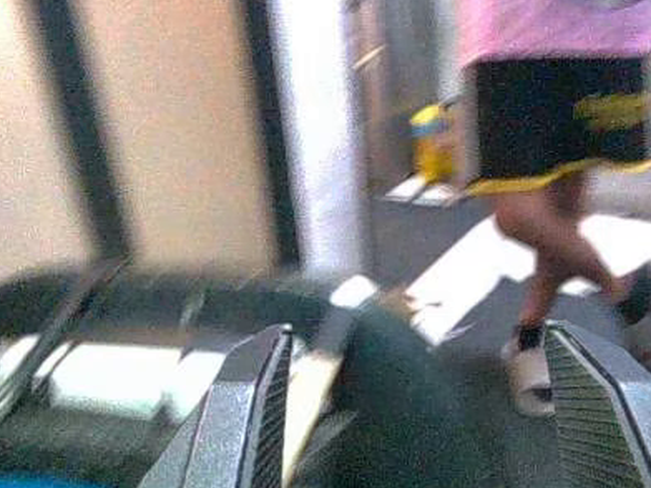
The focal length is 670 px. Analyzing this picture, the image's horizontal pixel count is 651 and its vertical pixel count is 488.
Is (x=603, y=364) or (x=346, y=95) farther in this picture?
(x=346, y=95)

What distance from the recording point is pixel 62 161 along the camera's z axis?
0.868m

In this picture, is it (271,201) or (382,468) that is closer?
(382,468)

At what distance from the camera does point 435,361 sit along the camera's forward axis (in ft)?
1.209

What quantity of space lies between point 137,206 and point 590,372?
2.990 feet

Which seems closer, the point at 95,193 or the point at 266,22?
the point at 95,193

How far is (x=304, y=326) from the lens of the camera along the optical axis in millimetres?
388

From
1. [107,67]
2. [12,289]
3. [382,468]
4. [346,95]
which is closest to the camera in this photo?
[382,468]

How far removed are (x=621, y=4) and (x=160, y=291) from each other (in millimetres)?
887

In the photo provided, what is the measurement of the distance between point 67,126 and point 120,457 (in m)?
0.620

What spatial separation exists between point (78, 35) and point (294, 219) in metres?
0.439

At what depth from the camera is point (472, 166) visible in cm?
115.4

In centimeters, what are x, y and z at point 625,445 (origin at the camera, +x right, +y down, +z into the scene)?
(3.5, 2.4, 7.8)

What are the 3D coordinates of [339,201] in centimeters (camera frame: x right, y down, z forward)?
(2.5, -7.5, 122.2)

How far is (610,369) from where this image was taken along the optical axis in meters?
0.089

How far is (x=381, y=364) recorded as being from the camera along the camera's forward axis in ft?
1.219

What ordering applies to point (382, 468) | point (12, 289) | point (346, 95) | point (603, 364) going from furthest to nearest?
point (346, 95), point (12, 289), point (382, 468), point (603, 364)

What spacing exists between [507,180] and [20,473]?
91.0 cm

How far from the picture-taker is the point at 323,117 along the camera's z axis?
1.153m

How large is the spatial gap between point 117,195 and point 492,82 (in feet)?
1.974

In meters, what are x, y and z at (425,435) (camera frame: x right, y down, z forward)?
(0.055, 0.106, 0.369)

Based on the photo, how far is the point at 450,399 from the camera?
36.4cm

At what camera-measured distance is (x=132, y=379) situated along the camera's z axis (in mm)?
382
